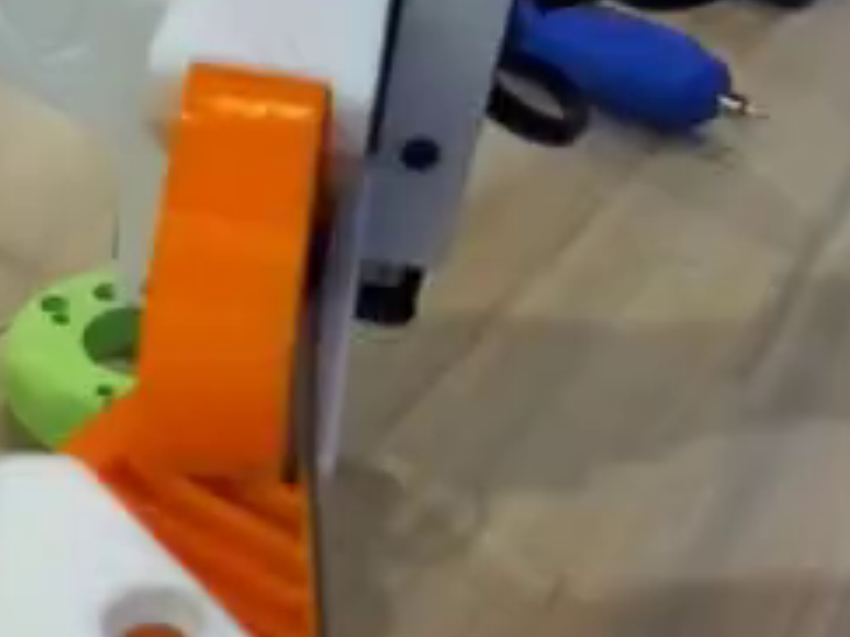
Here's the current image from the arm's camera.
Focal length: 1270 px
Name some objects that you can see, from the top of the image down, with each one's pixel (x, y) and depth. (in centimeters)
1. blue screwdriver: [624, 64]; 61.1 cm
2. green plastic ring: [71, 351]; 41.3 cm

